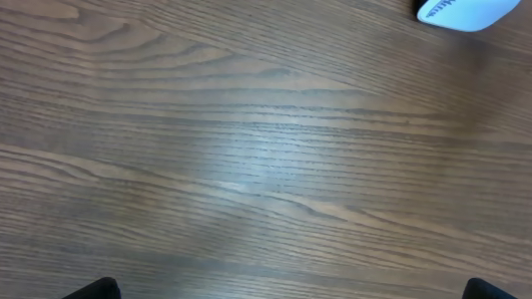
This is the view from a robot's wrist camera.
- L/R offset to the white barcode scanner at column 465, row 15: Right: 18.4 cm.
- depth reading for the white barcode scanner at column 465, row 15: 32.8 cm.
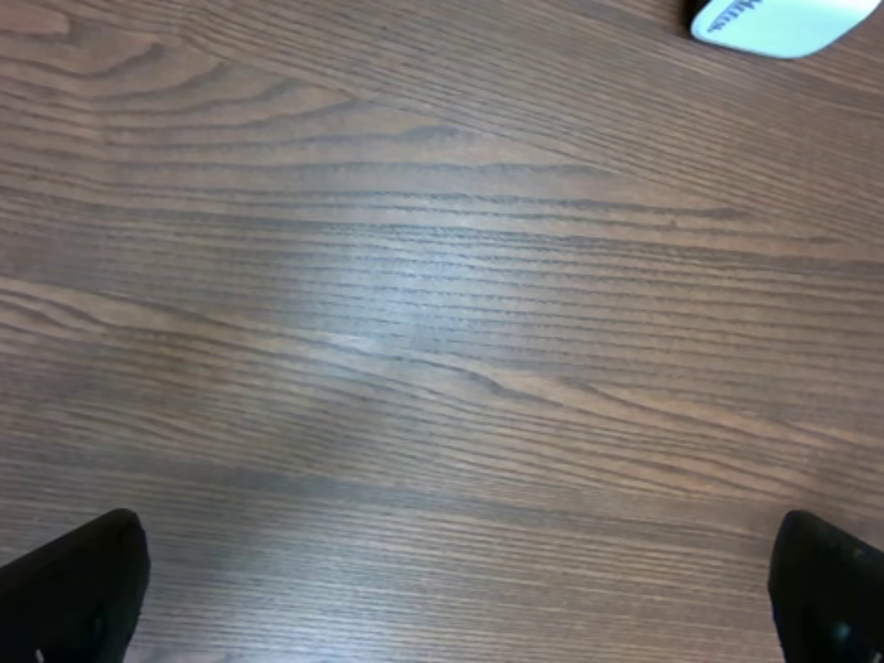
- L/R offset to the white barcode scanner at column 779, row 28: Right: 18.4 cm.
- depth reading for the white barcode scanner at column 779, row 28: 32.8 cm.
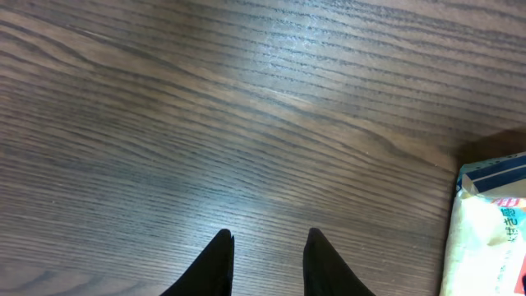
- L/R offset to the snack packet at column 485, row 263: Right: 17.8 cm.
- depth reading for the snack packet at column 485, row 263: 21.2 cm.
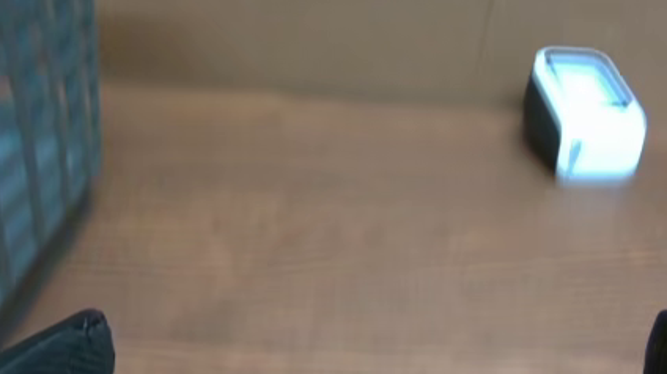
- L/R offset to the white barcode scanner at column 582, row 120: Right: 19.8 cm.
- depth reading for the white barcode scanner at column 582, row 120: 47.5 cm.
